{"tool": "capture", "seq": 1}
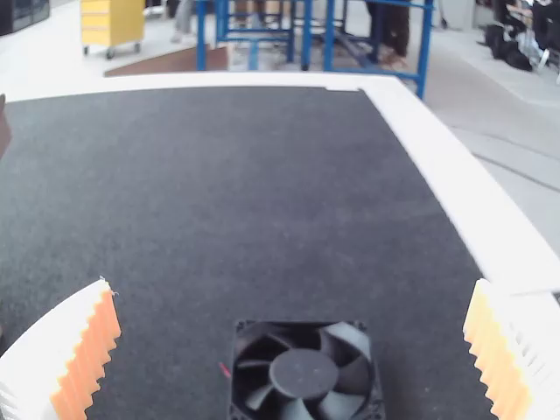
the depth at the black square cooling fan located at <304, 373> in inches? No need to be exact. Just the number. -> 12
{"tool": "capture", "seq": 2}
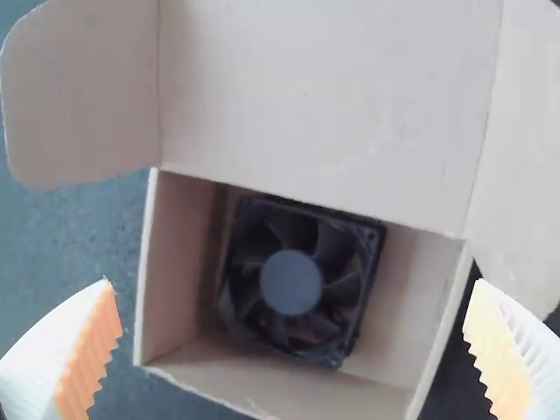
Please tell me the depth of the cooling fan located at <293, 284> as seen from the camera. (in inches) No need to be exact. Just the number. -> 12
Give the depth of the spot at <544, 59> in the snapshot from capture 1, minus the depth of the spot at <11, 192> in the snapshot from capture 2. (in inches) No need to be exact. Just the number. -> 200
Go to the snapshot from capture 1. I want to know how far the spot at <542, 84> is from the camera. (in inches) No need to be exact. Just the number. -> 192
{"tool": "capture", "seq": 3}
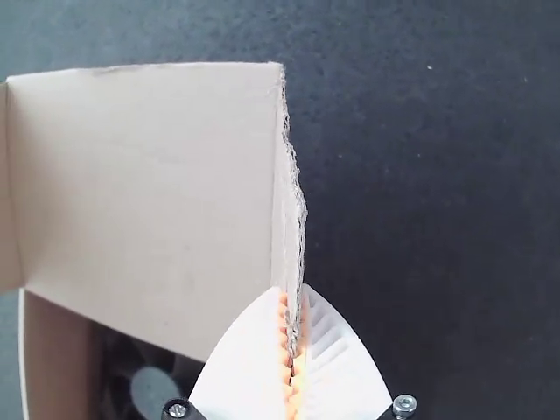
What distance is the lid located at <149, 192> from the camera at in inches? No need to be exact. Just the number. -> 8
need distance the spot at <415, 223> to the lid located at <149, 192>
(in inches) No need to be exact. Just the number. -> 6
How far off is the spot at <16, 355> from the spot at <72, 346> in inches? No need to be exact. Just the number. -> 6
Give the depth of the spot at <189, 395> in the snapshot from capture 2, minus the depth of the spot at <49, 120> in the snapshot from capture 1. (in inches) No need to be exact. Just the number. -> -16
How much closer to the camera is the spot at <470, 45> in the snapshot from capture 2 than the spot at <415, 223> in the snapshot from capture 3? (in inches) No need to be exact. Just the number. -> 4
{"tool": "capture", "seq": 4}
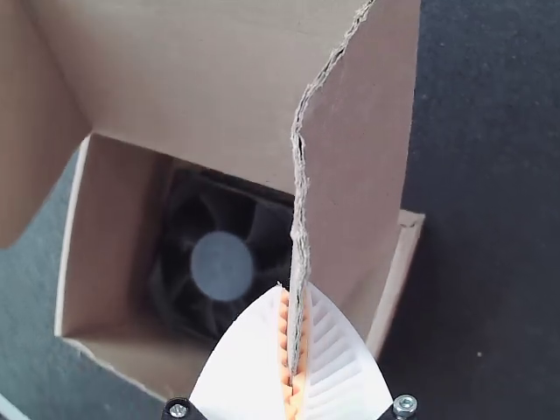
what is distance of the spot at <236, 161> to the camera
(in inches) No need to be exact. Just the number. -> 8
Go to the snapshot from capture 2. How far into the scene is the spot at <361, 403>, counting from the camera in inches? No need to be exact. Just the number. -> 11
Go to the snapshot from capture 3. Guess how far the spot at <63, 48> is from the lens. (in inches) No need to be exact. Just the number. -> 15
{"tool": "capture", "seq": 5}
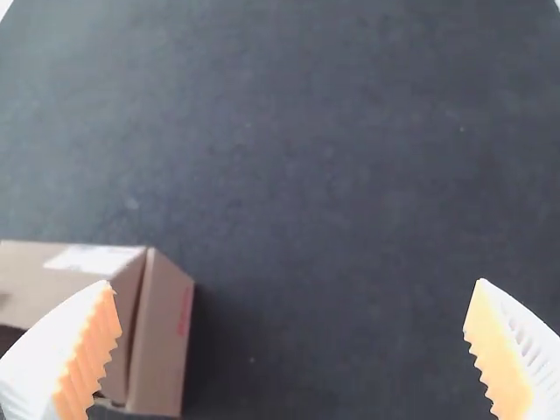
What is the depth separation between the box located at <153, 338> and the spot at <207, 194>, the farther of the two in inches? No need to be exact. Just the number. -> 5
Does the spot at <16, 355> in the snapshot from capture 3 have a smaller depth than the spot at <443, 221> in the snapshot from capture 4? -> No
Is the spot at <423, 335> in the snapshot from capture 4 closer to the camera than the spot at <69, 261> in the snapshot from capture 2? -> Yes
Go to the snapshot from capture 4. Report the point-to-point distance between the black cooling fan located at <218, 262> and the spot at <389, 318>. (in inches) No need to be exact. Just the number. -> 5
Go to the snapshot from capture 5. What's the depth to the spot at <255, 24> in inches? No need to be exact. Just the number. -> 22
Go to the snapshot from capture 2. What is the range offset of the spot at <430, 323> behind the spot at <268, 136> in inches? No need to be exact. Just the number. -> 3
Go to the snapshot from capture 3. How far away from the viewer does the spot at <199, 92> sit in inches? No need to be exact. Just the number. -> 7
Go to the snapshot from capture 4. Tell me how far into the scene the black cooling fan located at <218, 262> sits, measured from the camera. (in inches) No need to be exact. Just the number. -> 11
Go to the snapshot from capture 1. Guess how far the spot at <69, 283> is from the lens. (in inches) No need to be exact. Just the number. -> 16
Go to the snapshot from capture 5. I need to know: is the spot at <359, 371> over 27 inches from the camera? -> No
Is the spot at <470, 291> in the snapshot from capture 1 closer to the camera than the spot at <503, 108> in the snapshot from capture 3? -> No
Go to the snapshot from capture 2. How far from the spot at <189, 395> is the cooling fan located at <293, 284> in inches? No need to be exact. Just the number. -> 6
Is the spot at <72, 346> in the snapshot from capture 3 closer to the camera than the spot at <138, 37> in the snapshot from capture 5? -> Yes
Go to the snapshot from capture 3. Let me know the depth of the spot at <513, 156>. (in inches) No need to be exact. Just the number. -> 10
